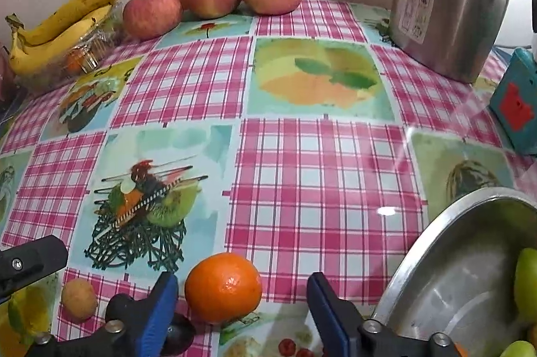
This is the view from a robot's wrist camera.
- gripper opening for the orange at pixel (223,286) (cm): 3.5
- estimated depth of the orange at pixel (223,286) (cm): 10.5
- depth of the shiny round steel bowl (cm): 11.1
